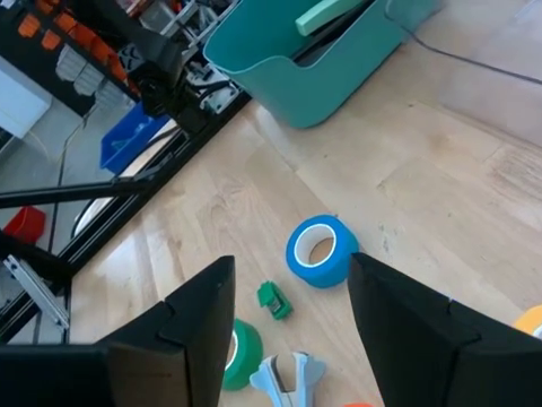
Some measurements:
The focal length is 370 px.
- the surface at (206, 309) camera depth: 0.070 meters
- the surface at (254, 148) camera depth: 0.514 meters
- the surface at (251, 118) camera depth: 0.560 meters
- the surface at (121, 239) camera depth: 0.603 meters
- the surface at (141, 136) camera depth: 2.120 meters
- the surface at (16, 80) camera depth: 4.248 meters
